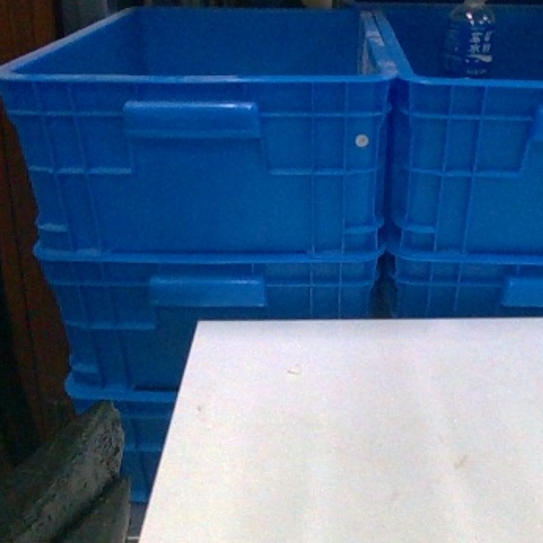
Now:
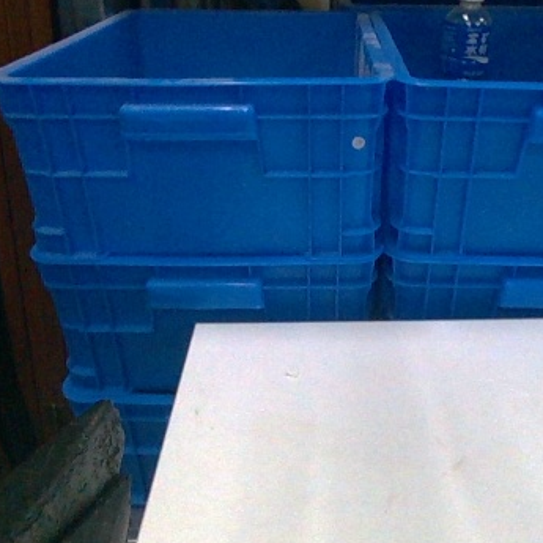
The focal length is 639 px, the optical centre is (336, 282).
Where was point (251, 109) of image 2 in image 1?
[254, 106]
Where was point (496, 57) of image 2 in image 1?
[500, 55]
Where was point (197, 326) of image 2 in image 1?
[200, 324]
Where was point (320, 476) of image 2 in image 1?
[322, 473]
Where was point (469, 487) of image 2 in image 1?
[471, 485]
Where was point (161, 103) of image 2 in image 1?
[164, 100]
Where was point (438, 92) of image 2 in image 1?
[441, 90]
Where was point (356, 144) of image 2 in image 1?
[359, 141]
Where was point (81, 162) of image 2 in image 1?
[84, 159]
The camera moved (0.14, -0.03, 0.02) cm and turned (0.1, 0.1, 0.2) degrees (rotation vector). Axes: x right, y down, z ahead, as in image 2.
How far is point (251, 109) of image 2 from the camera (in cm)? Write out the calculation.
Same point in image 1: (254, 106)
Lens distortion: small
With the camera's turn undone = (254, 106) rotated by (-0.1, -0.1, -0.2) degrees = (252, 107)
Disparity in y = 107 − 109 = -2 px, too small to triangulate
Estimated depth ≈ 48.3 cm
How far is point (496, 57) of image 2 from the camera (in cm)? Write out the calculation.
Same point in image 1: (500, 55)
Lens distortion: small
With the camera's turn undone = (500, 55) rotated by (-0.1, -0.1, -0.2) degrees = (498, 56)
Disparity in x = 498 − 496 = 2 px, too small to triangulate
Estimated depth ≈ 87.7 cm
